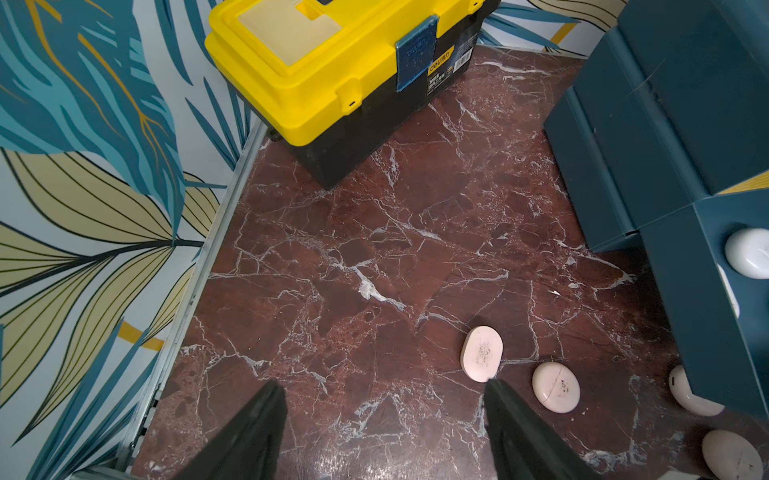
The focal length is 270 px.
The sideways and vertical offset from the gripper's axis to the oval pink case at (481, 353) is 0.113 m right and 0.164 m down.
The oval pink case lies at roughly 0.311 m from the camera.
